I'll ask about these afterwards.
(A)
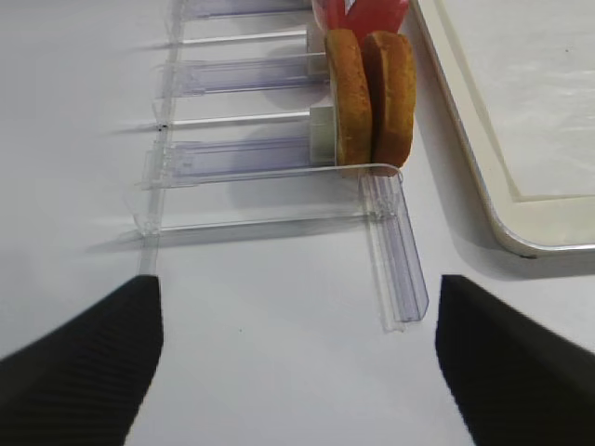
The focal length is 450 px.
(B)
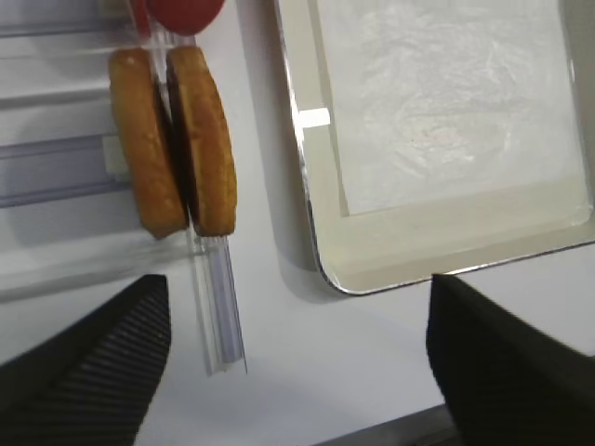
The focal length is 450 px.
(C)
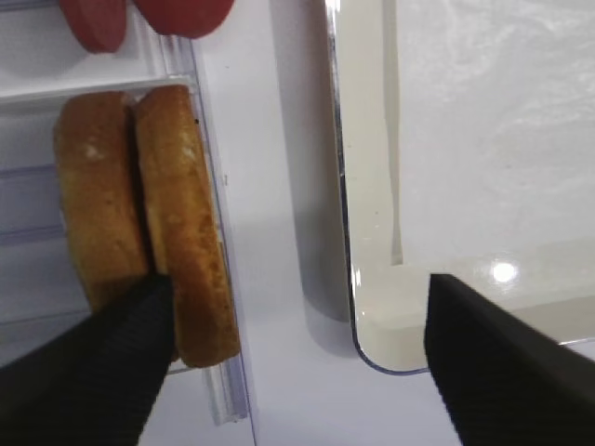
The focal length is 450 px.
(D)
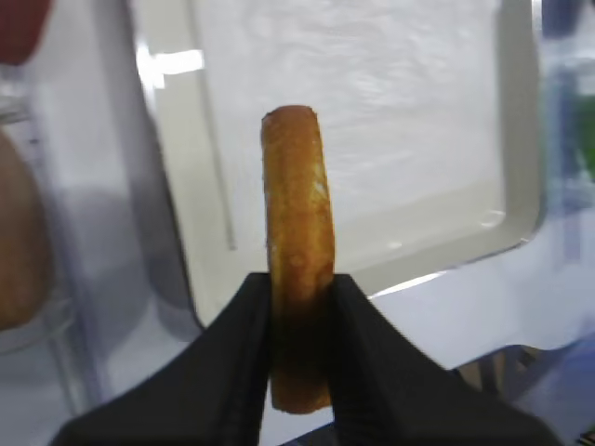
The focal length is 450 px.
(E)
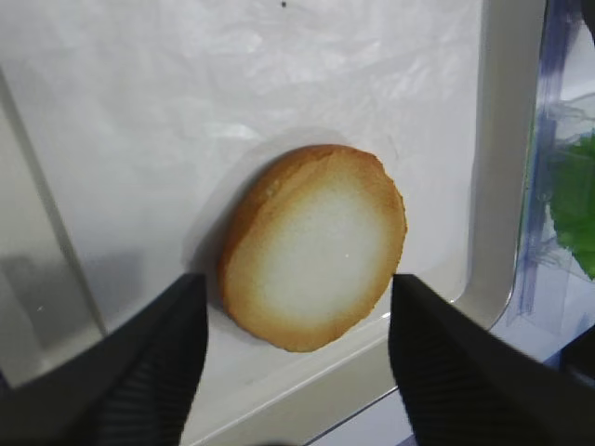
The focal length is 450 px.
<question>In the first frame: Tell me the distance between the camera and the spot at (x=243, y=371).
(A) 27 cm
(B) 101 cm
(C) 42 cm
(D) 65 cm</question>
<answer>(A) 27 cm</answer>
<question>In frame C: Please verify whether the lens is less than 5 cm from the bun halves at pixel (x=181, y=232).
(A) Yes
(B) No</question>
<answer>(B) No</answer>
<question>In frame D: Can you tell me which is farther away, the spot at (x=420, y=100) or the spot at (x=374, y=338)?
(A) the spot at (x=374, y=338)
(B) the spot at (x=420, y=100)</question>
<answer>(B) the spot at (x=420, y=100)</answer>
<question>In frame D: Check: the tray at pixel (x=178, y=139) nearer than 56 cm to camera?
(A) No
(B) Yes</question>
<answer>(B) Yes</answer>
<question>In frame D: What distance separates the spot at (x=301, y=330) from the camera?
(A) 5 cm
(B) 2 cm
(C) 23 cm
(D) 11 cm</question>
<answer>(D) 11 cm</answer>
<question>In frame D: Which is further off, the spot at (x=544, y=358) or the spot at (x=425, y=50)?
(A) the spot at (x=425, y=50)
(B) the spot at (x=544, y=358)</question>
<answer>(B) the spot at (x=544, y=358)</answer>
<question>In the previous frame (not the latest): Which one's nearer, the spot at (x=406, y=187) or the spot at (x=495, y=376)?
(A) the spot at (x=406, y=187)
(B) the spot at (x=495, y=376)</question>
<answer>(A) the spot at (x=406, y=187)</answer>
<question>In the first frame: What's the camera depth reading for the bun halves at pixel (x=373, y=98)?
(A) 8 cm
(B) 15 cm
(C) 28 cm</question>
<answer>(C) 28 cm</answer>
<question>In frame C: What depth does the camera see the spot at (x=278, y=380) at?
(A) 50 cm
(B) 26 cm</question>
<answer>(B) 26 cm</answer>
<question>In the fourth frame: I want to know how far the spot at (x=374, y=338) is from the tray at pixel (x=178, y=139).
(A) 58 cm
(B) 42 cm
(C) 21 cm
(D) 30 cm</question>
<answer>(C) 21 cm</answer>
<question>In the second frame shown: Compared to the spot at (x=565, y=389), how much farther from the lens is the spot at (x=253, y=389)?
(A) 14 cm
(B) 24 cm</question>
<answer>(B) 24 cm</answer>
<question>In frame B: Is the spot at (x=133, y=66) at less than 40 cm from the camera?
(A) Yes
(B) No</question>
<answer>(A) Yes</answer>
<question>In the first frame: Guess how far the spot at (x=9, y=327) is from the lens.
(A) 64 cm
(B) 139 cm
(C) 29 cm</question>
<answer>(C) 29 cm</answer>
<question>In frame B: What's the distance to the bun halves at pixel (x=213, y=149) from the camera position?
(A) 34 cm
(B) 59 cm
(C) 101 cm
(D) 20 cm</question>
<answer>(D) 20 cm</answer>
